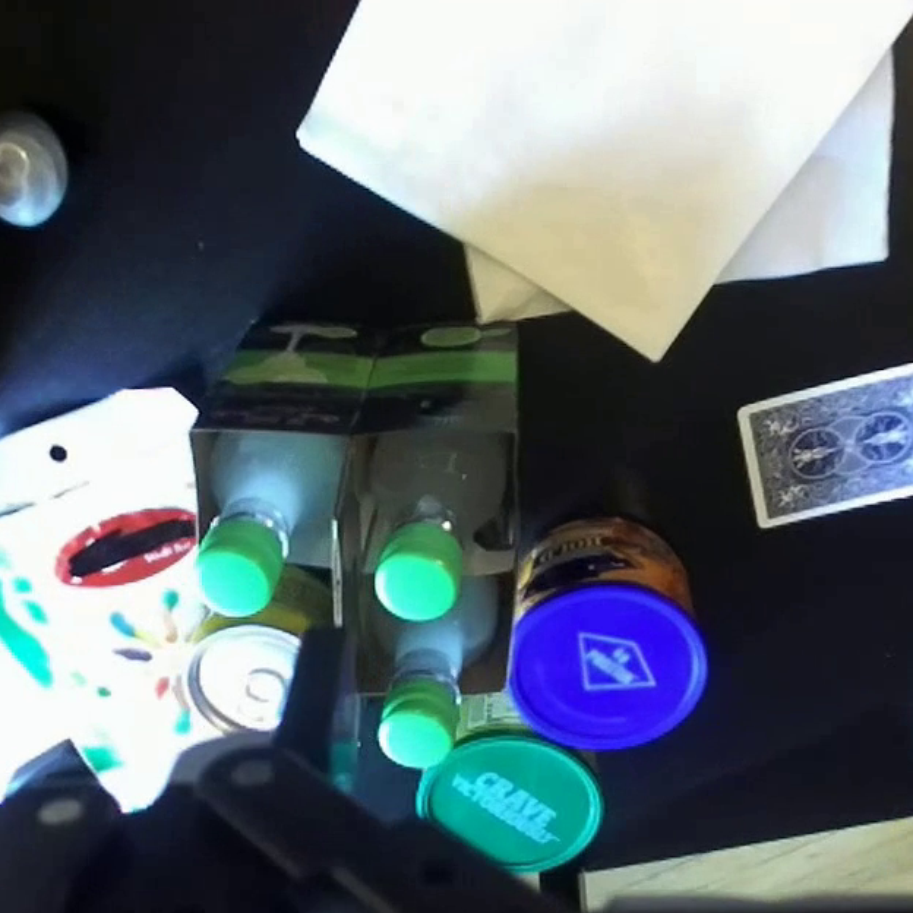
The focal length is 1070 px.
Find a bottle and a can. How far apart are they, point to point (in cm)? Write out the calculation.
Bottle: at (272, 466), depth ≈ 35.4 cm
Can: at (605, 631), depth ≈ 44.8 cm
Offset in the image plane ≈ 13.9 cm
Depth offset = 44.8 − 35.4 = 9.4 cm
Straight-line distance = √(offset in the image plane² + depth offset²) = √(13.9² + 9.4²) = 16.8 cm
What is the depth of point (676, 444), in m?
0.471
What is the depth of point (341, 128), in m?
0.411
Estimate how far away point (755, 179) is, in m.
0.409
